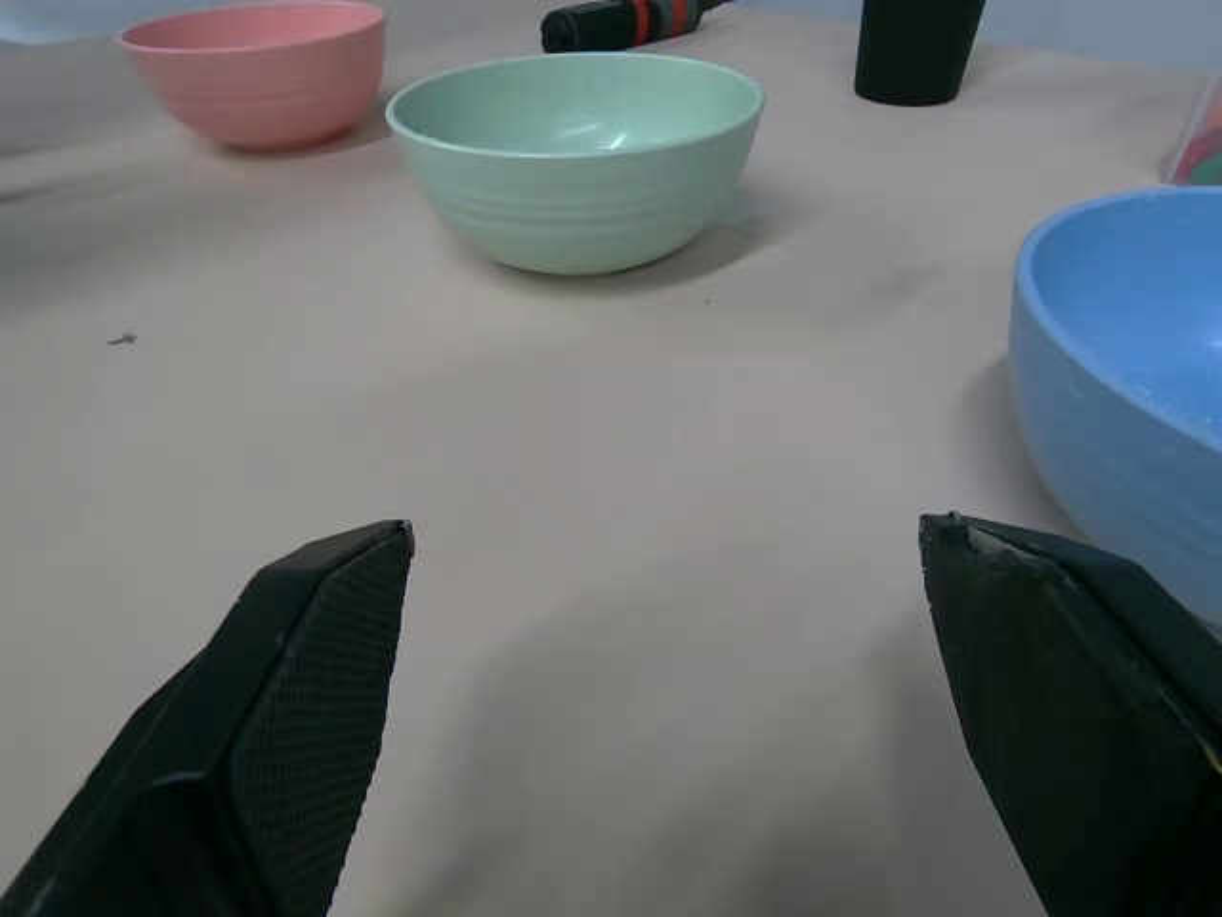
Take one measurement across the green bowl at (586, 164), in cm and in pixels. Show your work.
Physical size ~ 10.8 cm
Opposite edges: (409, 164), (743, 164)
Size in the image = 743 - 409 = 334 px
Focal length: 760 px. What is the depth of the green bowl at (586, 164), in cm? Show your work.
Depth = focal length * physical size / size in the image = 760 * 10.8 / 334 = 24.6 cm
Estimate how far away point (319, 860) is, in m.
0.070
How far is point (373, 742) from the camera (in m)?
0.086
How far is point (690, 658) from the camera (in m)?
0.143
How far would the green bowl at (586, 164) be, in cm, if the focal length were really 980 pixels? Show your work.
Depth = focal length * physical size / size in the image = 980 * 10.8 / 334 = 31.7 cm
